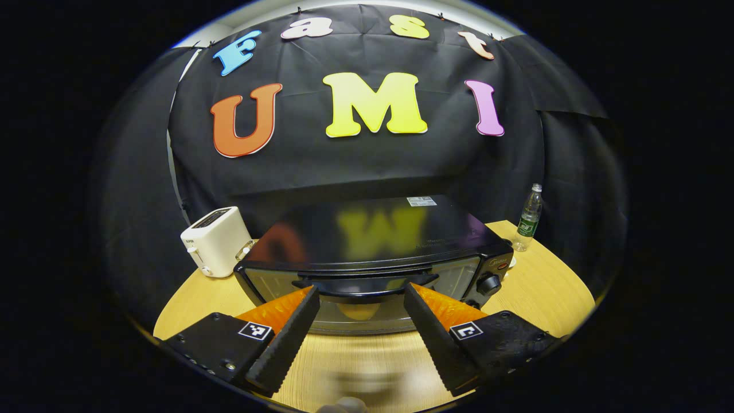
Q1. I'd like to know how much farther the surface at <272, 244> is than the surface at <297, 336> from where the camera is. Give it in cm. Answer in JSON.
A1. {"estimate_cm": 11.5}

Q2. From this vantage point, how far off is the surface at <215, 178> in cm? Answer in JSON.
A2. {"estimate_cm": 47.0}

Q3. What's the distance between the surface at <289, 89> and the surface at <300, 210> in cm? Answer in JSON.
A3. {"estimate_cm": 46.0}

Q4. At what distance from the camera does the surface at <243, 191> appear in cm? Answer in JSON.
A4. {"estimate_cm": 49.7}

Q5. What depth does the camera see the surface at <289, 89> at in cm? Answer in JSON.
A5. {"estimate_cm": 41.4}

